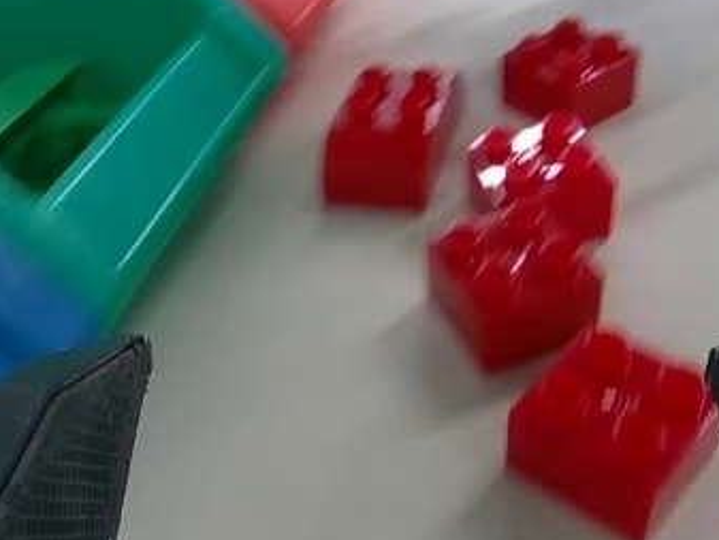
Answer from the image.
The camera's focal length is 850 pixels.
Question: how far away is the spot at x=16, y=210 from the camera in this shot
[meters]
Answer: approx. 0.171 meters

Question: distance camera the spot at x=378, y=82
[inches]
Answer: approx. 10.7 inches

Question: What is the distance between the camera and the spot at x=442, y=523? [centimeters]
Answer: approx. 18.0 centimeters

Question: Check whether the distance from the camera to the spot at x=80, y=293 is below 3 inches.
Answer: no

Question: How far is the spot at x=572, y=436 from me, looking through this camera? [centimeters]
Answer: approx. 16.6 centimeters

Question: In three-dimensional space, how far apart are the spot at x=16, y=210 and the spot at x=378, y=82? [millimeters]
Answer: approx. 135 millimeters

